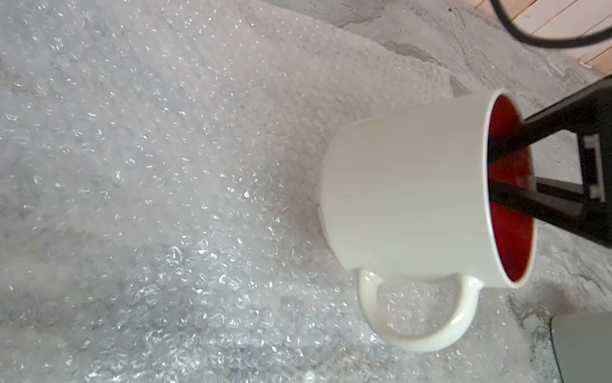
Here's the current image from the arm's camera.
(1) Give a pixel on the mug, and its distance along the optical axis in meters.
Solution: (406, 186), 0.214 m
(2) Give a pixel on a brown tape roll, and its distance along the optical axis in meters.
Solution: No brown tape roll in view, so I can't say.
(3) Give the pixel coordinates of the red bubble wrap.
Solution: I can't spot any red bubble wrap.
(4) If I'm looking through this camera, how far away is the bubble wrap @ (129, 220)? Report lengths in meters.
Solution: 0.219 m.
